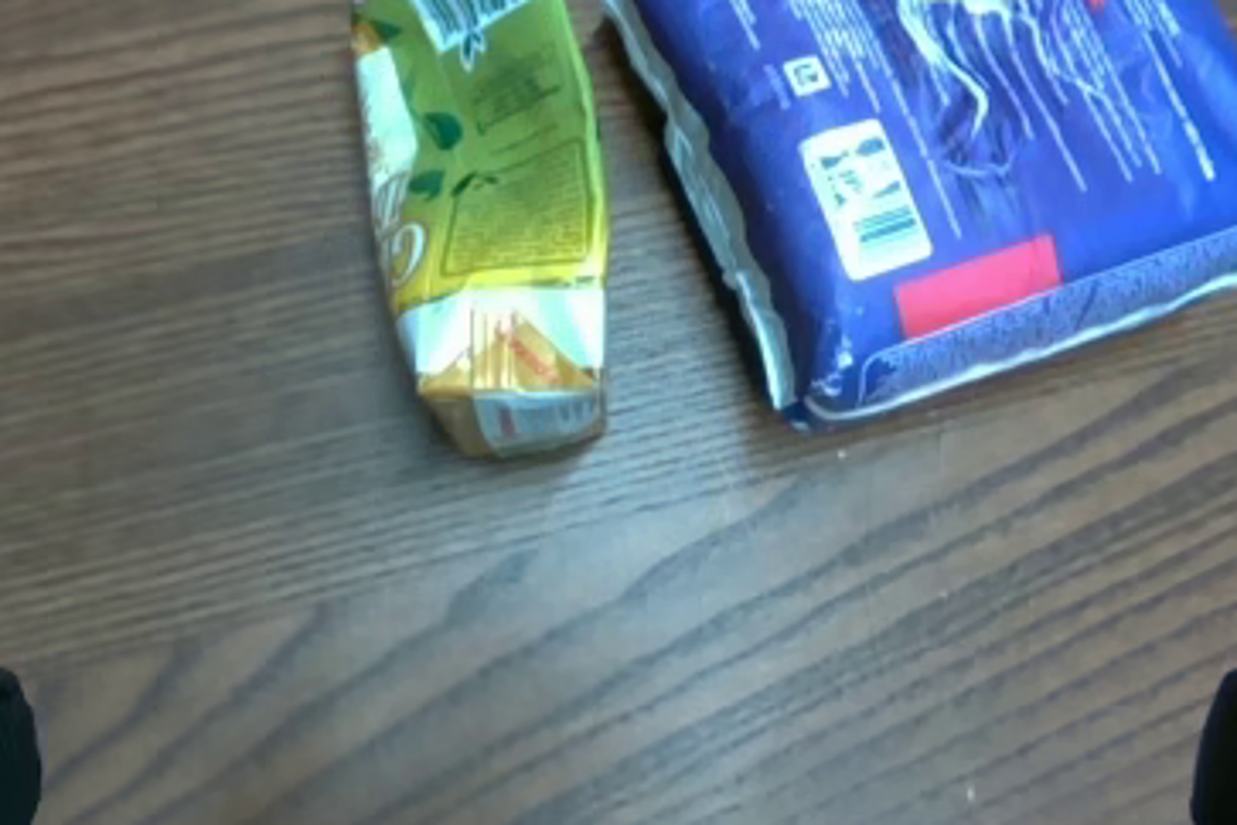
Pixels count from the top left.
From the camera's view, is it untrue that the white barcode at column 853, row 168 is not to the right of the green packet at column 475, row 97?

Yes.

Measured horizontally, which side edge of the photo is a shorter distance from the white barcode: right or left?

Right.

